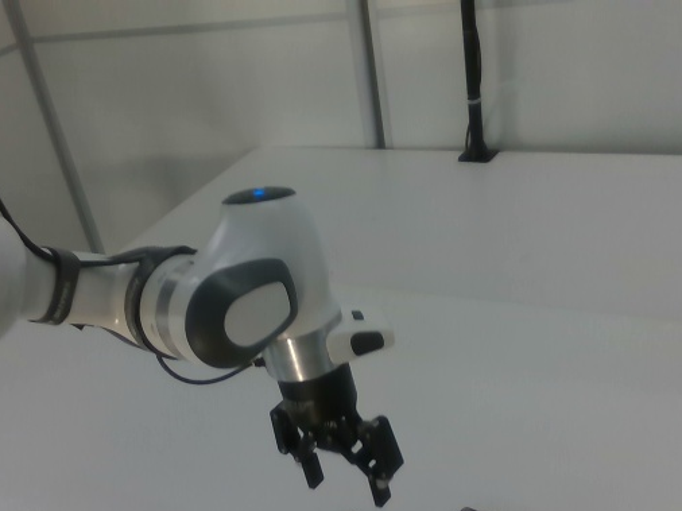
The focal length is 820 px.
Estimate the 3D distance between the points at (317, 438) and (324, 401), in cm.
7.4
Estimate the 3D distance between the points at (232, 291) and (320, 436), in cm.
23.7
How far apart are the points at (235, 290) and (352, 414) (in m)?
0.21
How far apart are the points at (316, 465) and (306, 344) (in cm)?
20.2
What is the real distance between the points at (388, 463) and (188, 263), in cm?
29.0
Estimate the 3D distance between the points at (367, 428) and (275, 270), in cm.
19.5
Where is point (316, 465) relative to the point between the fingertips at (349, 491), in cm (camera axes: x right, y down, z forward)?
-3.6, -2.4, 2.1
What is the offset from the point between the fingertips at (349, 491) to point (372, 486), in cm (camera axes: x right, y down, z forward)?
2.1, -1.5, -4.8
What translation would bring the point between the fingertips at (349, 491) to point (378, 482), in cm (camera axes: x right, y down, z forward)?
2.6, -2.0, -5.0
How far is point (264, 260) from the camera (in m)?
0.71
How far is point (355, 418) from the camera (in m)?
0.83
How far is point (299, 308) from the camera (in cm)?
75.1
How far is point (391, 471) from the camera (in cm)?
81.7
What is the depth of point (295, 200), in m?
0.73
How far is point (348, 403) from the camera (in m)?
0.81
